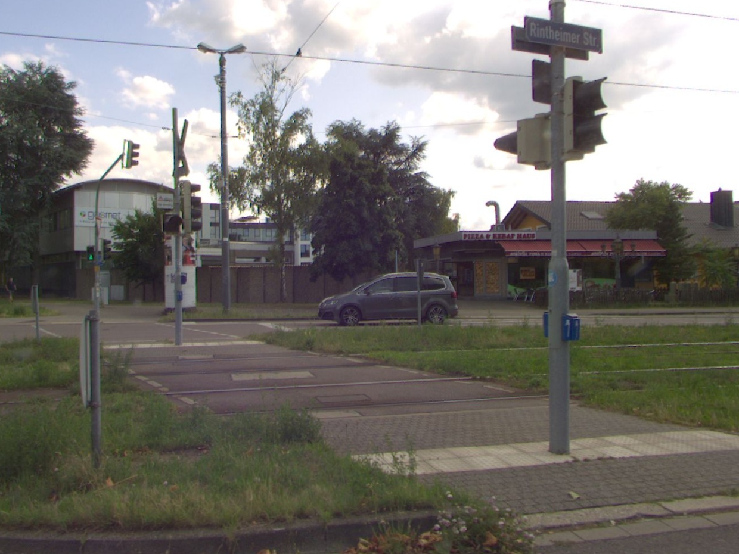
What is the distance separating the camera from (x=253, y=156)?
3373 cm

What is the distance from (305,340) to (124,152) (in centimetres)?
1012

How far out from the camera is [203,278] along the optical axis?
3873 centimetres

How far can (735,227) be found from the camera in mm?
45522

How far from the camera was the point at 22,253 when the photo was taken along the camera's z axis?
41.9 meters

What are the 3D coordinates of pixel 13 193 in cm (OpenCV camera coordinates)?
(-2697, -610, 4202)

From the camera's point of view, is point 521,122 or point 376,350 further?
point 376,350

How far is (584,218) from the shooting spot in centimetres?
4478

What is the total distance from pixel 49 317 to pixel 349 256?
14006 mm

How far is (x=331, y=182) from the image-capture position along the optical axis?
3071cm

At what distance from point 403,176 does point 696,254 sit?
29863 mm

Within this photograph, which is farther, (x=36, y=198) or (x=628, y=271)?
(x=36, y=198)

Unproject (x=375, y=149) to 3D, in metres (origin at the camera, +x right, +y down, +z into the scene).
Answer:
(0.48, -12.89, 61.43)

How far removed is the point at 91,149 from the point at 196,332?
34757mm

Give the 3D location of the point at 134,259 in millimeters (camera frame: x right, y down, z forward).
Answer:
(-15417, -1089, 37155)

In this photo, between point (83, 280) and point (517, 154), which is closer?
point (517, 154)

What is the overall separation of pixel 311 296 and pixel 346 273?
5729mm

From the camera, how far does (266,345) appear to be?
1291 cm

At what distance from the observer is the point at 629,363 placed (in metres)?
10.5

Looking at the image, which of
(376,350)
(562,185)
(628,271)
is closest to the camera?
(562,185)

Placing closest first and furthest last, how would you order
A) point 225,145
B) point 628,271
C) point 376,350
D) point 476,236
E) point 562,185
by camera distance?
1. point 562,185
2. point 376,350
3. point 225,145
4. point 476,236
5. point 628,271

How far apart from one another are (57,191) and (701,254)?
4326 cm

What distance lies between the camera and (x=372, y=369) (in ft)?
31.7
